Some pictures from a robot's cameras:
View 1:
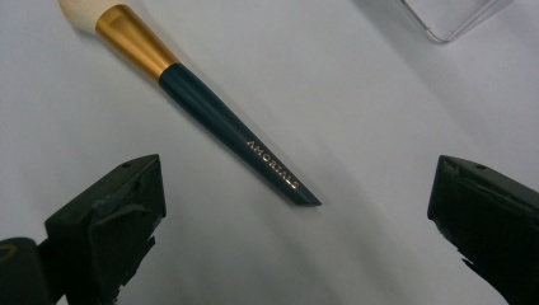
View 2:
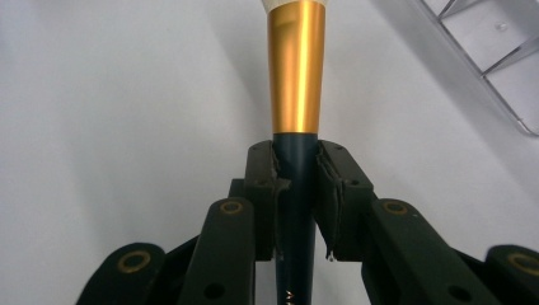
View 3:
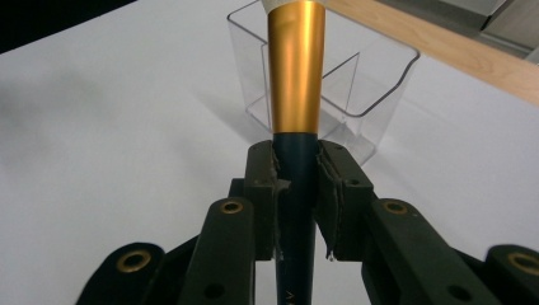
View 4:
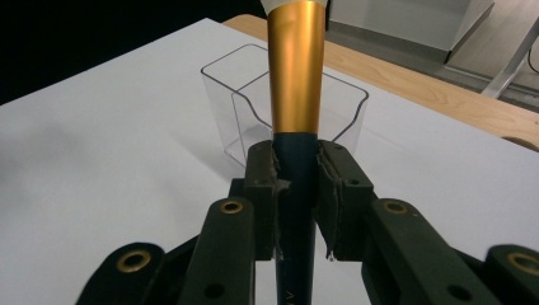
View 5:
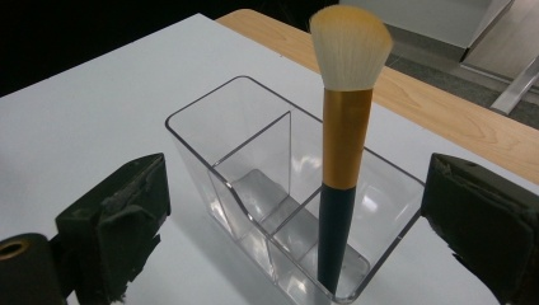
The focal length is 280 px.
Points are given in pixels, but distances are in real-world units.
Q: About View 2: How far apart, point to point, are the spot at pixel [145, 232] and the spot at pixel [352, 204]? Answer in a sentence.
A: The spot at pixel [352, 204] lies at a distance from the spot at pixel [145, 232] of about 114 millimeters.
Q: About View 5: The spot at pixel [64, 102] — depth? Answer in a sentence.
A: The camera's distance to the spot at pixel [64, 102] comes out to 334 millimeters.
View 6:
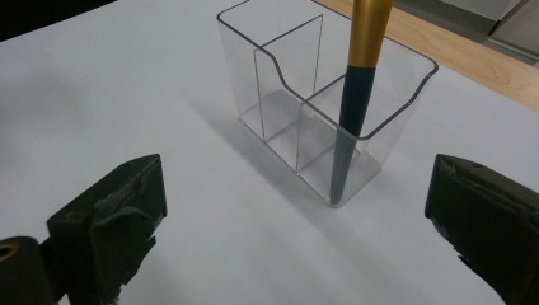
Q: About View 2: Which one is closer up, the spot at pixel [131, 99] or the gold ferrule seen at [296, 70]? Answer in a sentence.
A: For the spot at pixel [131, 99] versus the gold ferrule seen at [296, 70], closer to the camera is the gold ferrule seen at [296, 70].
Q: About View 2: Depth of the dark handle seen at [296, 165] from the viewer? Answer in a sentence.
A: The z-distance from the camera to the dark handle seen at [296, 165] is 92 millimeters.
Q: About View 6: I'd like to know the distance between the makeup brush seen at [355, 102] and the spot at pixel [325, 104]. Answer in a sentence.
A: The distance separating the makeup brush seen at [355, 102] and the spot at pixel [325, 104] is roughly 20 millimeters.
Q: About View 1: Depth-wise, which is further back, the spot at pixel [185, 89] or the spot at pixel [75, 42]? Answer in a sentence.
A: Of the spot at pixel [185, 89] and the spot at pixel [75, 42], the one farther from the camera is the spot at pixel [75, 42].
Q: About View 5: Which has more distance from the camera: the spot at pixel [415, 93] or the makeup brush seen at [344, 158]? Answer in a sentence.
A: Of the two, the makeup brush seen at [344, 158] and the spot at pixel [415, 93], the farther is the spot at pixel [415, 93].
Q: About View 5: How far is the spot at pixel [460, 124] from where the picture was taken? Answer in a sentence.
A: The spot at pixel [460, 124] sits 303 millimeters from the camera.
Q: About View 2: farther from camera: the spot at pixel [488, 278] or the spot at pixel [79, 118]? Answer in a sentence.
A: Looking at the spot at pixel [488, 278] and the spot at pixel [79, 118], the one further back is the spot at pixel [79, 118].
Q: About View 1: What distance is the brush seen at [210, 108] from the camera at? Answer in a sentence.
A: The scene depth at the brush seen at [210, 108] is 134 millimeters.
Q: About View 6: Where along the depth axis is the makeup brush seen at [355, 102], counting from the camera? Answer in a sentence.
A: The z-distance from the camera to the makeup brush seen at [355, 102] is 166 millimeters.
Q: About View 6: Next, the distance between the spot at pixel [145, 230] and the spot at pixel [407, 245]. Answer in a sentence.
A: The estimated distance from the spot at pixel [407, 245] to the spot at pixel [145, 230] is 179 millimeters.
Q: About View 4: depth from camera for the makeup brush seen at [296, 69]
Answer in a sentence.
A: The estimated depth of the makeup brush seen at [296, 69] from the camera is 83 millimeters.
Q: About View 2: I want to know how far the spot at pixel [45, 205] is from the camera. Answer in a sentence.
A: The distance from the camera to the spot at pixel [45, 205] is 148 millimeters.
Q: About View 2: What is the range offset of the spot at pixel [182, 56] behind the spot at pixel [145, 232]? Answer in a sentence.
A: Behind the spot at pixel [145, 232], at a greater camera distance, sits the spot at pixel [182, 56], by 25 millimeters.
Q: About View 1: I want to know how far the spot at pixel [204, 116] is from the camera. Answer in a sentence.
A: Looking through the camera, the spot at pixel [204, 116] is about 135 millimeters away.
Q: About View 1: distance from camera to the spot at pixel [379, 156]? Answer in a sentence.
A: The spot at pixel [379, 156] sits 143 millimeters from the camera.
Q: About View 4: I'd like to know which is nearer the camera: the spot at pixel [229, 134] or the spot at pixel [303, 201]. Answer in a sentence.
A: Comparing the spot at pixel [229, 134] with the spot at pixel [303, 201], the nearer to the camera is the spot at pixel [303, 201].
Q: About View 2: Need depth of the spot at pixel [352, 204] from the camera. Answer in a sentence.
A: The distance between the lens and the spot at pixel [352, 204] is 73 millimeters.
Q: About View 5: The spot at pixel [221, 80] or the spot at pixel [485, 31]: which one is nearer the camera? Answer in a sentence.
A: Of the spot at pixel [221, 80] and the spot at pixel [485, 31], the shallower in depth is the spot at pixel [221, 80].
